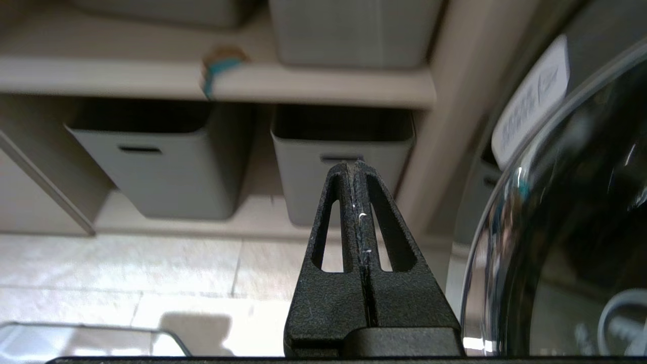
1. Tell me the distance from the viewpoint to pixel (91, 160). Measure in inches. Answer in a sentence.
The z-distance from the camera to pixel (91, 160) is 30.9 in.
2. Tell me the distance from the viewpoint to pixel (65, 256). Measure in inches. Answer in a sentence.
The z-distance from the camera to pixel (65, 256) is 31.2 in.
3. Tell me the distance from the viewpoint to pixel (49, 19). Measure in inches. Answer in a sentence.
The z-distance from the camera to pixel (49, 19) is 24.0 in.
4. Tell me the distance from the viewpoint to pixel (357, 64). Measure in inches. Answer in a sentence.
The z-distance from the camera to pixel (357, 64) is 19.7 in.
